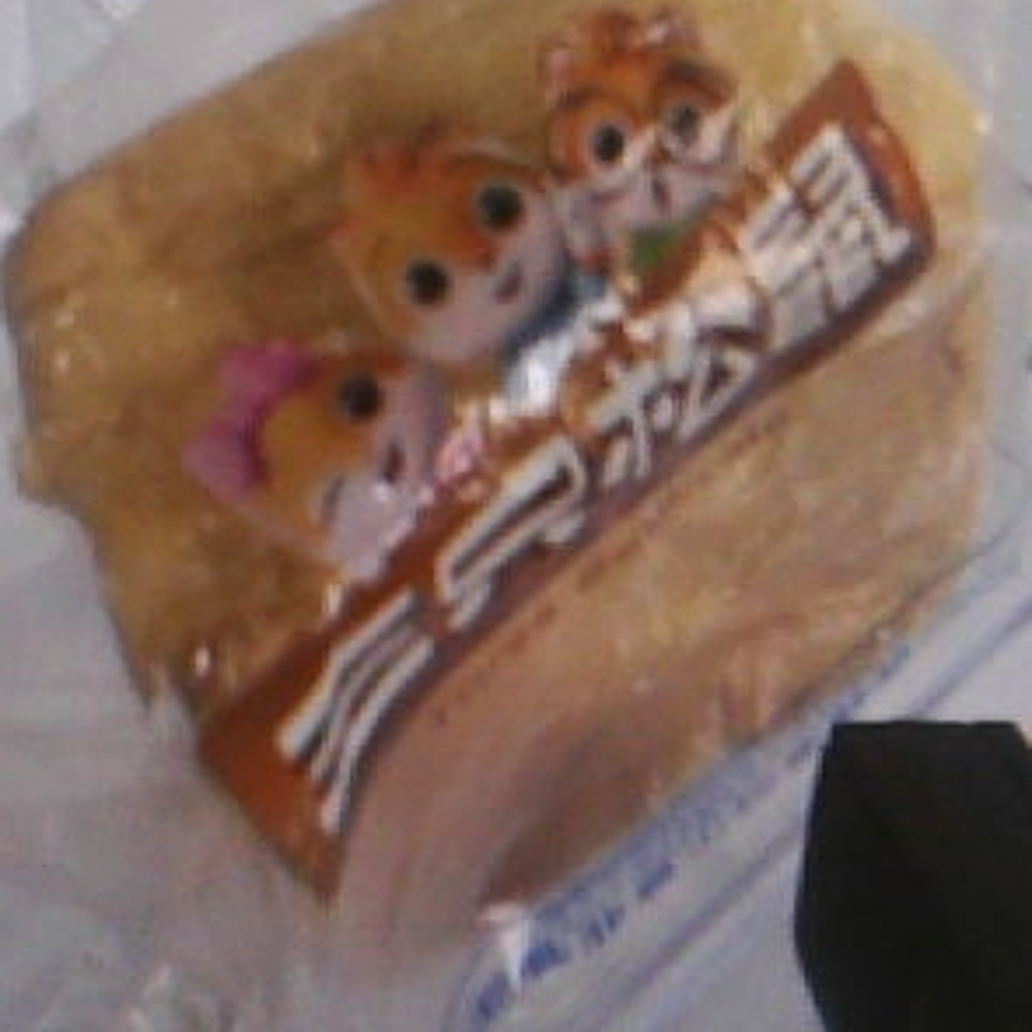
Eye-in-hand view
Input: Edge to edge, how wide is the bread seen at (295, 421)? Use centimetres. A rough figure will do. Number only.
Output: 8
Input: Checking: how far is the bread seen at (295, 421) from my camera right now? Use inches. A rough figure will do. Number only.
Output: 4
